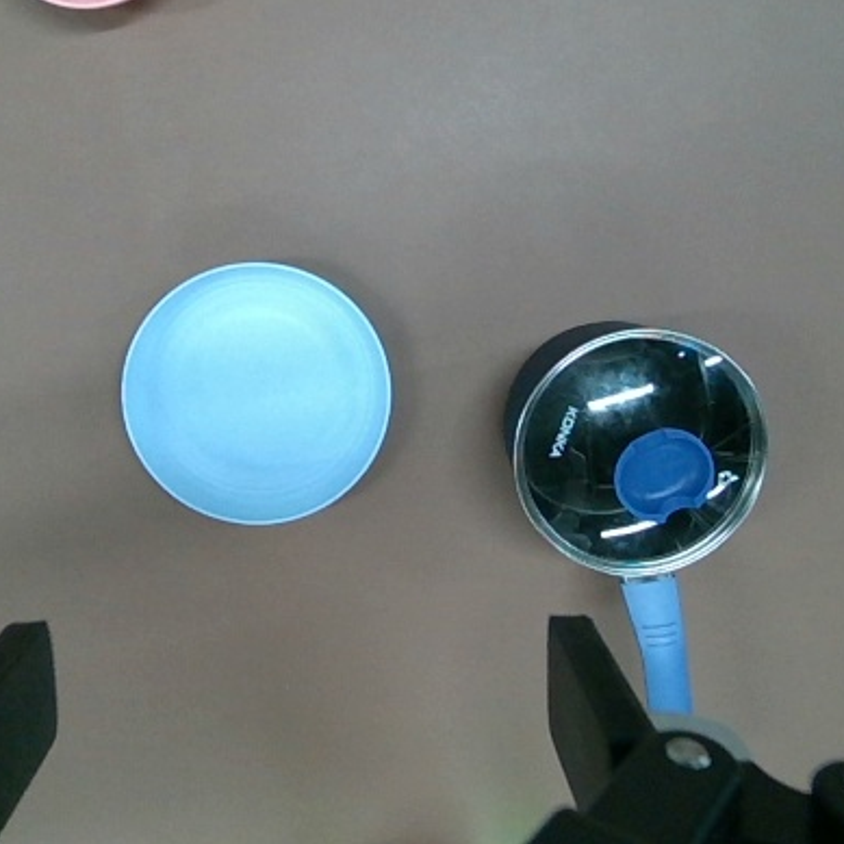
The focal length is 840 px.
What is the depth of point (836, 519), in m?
0.658
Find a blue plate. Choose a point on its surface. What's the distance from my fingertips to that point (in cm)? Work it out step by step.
Where the fingertips would meet: pixel (301, 634), depth ≈ 16.4 cm
Blue plate: pixel (257, 369), depth ≈ 64.2 cm
Forward = object depth − fingertip depth = 64.2 − 16.4 = 47.8 cm
Right of the fingertips ≈ -6.5 cm
Down from the fingertips ≈ -2.8 cm
Distance = √(forward² + right² + down²) = √(47.8² + (-6.5)² + (-2.8)²) = 48.3 cm
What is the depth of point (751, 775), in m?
0.103
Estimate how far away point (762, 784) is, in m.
0.105
